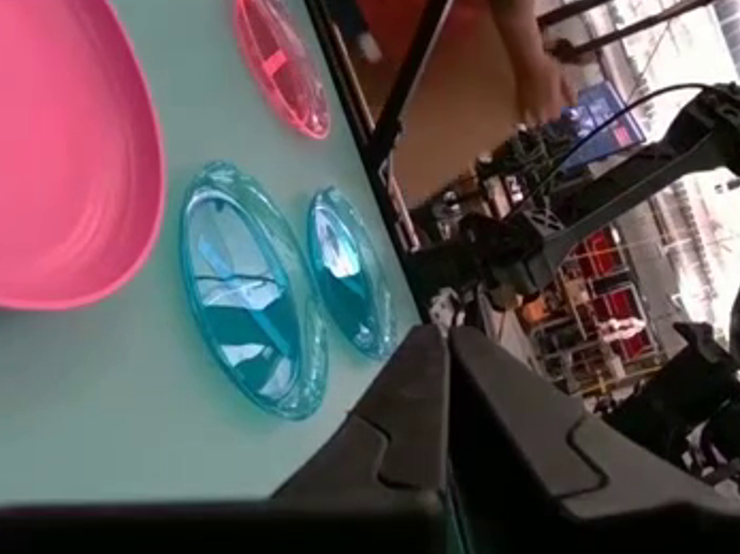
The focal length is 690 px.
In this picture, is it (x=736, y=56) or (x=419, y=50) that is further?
(x=736, y=56)

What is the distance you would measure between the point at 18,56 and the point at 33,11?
0.029 meters

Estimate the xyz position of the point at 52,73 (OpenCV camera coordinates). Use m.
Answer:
(-0.141, -0.091, 0.303)

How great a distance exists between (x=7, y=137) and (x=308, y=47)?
481 mm

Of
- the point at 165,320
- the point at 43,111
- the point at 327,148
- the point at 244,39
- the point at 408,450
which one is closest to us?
the point at 408,450

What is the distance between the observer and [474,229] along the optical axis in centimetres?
77.8

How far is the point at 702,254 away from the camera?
3.864 m

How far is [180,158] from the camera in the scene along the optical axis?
0.392 m

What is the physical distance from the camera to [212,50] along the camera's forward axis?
0.484m

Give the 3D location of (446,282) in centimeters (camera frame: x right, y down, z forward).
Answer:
(8.5, 0.5, 77.5)

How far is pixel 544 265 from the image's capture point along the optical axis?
0.734 metres

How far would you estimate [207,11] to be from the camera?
0.503m

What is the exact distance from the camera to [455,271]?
77.3 centimetres

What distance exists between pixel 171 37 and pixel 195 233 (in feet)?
0.474

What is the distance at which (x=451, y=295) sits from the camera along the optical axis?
80.4cm

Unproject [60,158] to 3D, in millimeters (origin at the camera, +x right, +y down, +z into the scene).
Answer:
(-131, -50, 290)

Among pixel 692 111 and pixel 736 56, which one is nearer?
pixel 692 111

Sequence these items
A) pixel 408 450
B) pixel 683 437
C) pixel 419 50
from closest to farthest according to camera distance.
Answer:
1. pixel 408 450
2. pixel 683 437
3. pixel 419 50

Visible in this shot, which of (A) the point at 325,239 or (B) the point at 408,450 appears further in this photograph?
(A) the point at 325,239

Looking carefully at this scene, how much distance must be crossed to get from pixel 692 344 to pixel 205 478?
18.77 inches

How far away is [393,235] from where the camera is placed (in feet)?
2.534

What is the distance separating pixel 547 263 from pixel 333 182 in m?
0.249

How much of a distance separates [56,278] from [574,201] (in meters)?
0.598
